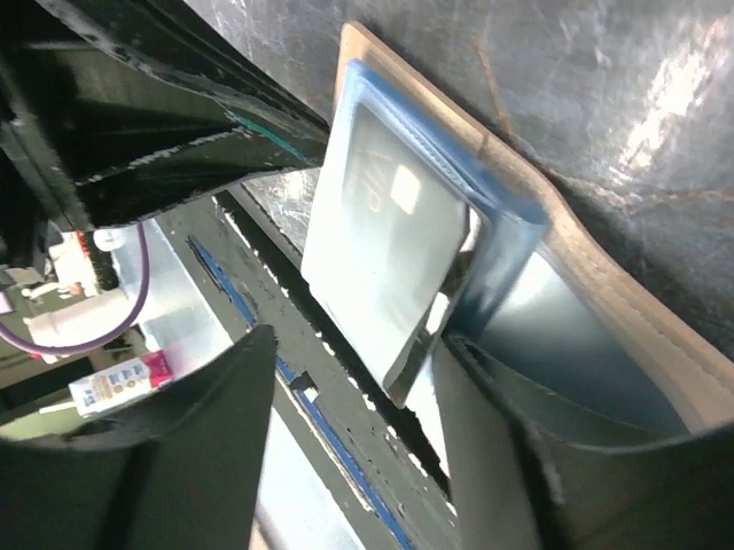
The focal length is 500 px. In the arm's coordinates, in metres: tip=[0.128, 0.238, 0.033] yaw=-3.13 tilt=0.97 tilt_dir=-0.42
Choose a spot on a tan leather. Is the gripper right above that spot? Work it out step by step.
Tan leather: at (713, 394)
Spot straight below the gripper: (381, 321)
Offset right in the picture ~ 0.082 m
Offset up in the picture ~ 0.027 m (as if seen from straight overhead; perspective puts the point's pixel below the landing spot)
Picture right, in the arm's axes = (cos(yaw), sin(yaw)) = (cos(-3.13), sin(-3.13)) = (-1.000, -0.012)
Picture up, in the arm's axes = (-sin(yaw), cos(yaw)) = (0.012, -1.000)
Move = offset right * picture right + offset up * picture up = 0.082 * (-1.000, -0.012) + 0.027 * (0.012, -1.000) = (-0.082, -0.028) m
New position = tip + move = (0.128, 0.238) + (-0.082, -0.028) = (0.046, 0.210) m
Length of the move = sqrt((-0.082)**2 + (-0.028)**2) = 0.087 m
Lined up (within 0.02 m)? 0.087 >= 0.02, so no
